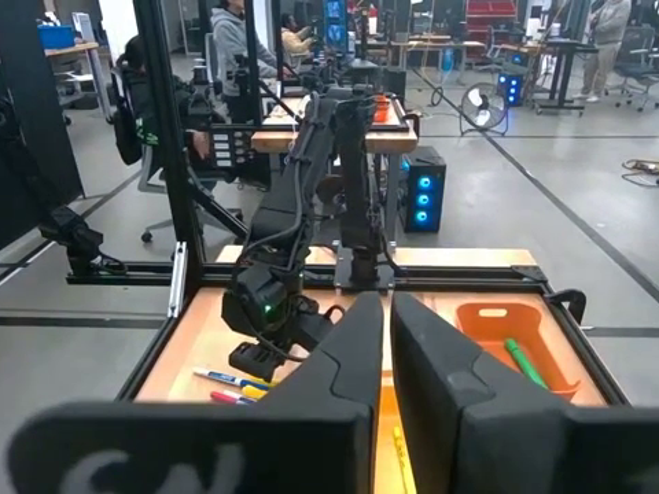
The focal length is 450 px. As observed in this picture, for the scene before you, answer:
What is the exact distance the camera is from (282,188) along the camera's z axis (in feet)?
1.93

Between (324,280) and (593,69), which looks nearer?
(324,280)

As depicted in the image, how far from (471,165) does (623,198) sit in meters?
1.31

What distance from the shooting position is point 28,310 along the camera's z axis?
2307 mm

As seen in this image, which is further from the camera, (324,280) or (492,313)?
(324,280)

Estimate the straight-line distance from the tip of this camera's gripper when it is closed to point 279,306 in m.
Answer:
0.47

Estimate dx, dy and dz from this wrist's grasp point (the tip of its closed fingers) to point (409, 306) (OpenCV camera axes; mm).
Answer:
(3, -6, -15)

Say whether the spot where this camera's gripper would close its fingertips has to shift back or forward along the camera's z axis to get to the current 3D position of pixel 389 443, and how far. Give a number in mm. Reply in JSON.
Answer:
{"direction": "forward", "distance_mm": 483}

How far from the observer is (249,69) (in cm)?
210.5

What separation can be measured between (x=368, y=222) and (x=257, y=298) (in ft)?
1.16

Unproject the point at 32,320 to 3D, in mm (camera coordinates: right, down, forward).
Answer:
(-1477, 366, 2244)

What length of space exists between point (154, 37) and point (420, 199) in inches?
92.54

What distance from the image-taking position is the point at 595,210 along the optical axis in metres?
3.23

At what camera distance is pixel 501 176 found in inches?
155.34

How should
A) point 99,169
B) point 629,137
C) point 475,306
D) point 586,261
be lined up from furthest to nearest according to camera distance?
1. point 629,137
2. point 99,169
3. point 586,261
4. point 475,306

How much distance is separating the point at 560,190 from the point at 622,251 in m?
1.07

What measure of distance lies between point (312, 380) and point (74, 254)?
3.302ft

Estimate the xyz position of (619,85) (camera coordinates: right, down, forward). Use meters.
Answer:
(3.813, -2.115, 5.639)

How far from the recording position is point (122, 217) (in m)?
3.20

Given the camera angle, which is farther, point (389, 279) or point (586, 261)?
point (586, 261)

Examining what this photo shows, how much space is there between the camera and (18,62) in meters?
2.87

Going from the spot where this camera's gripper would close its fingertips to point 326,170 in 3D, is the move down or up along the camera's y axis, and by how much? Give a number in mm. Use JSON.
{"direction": "up", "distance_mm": 125}

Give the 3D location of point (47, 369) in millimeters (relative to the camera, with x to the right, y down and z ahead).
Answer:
(-1207, 527, 1930)

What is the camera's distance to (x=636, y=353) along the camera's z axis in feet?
6.12

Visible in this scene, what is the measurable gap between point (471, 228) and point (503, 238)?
0.736 feet

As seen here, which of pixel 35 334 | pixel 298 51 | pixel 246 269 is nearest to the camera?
pixel 246 269

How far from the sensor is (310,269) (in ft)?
3.11
